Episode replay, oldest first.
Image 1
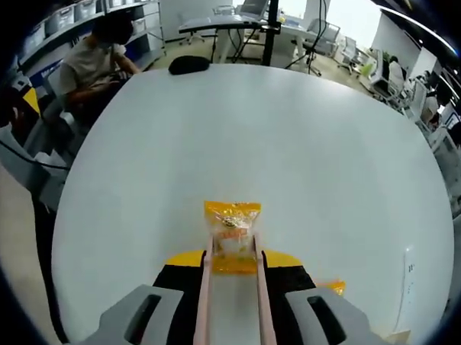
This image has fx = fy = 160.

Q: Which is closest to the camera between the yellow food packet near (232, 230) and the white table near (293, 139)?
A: the yellow food packet
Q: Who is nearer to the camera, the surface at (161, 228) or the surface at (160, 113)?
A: the surface at (161, 228)
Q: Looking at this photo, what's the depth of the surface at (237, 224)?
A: 5.2 inches
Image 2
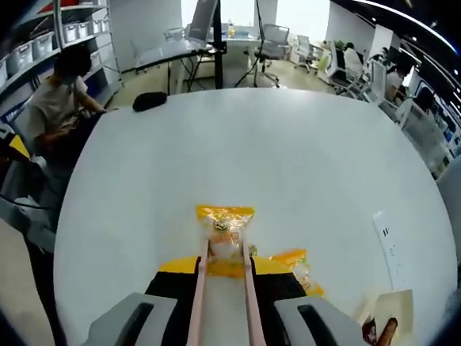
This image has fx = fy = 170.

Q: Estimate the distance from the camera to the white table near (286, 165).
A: 10.8 inches
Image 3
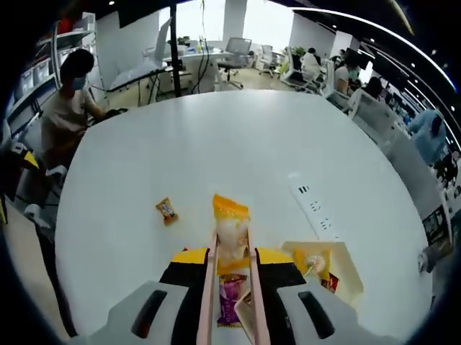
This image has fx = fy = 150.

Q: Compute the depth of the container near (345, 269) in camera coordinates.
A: 6.6 inches
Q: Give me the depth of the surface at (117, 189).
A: 9.7 inches
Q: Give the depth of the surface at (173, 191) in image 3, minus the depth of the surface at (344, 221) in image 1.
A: 4.2 inches
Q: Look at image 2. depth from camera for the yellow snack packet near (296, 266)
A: 6.2 inches
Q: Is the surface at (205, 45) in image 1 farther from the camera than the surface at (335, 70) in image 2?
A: yes
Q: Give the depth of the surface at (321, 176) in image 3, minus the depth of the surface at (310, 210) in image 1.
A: 5.9 inches
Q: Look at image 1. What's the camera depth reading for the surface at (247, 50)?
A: 91.4 inches
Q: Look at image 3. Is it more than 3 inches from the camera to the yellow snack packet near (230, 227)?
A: yes
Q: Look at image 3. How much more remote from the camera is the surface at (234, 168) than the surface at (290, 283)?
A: 9.7 inches
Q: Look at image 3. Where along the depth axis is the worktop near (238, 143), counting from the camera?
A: 13.7 inches
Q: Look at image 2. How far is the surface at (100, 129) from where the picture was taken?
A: 13.4 inches
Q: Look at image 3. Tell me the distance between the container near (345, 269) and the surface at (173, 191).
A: 13.3 inches
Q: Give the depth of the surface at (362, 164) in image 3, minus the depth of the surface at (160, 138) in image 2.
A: 2.1 inches
